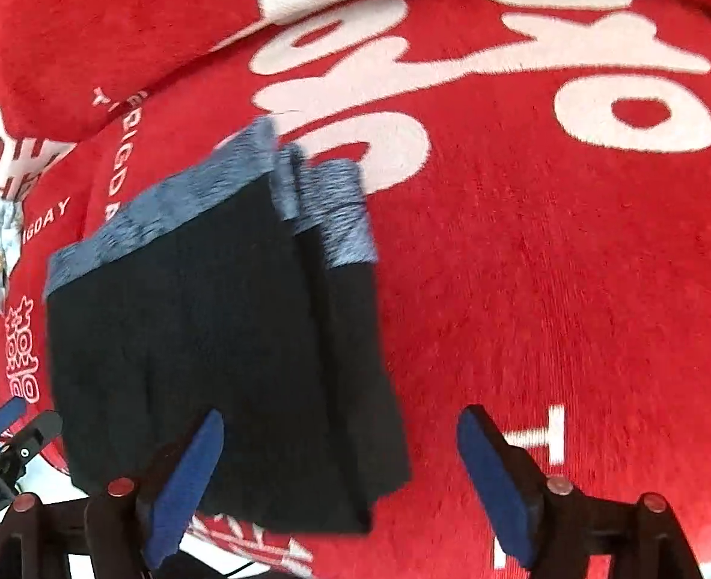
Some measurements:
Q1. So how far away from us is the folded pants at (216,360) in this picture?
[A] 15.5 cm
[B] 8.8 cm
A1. A

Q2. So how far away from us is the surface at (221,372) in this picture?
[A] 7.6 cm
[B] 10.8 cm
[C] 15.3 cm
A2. C

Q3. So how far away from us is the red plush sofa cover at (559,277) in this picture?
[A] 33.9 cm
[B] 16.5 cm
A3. B

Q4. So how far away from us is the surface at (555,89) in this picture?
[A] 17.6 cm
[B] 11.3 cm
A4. A

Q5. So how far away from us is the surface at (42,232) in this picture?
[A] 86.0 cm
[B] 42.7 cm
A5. B

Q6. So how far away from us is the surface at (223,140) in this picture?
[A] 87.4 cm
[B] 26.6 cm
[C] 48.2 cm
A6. B

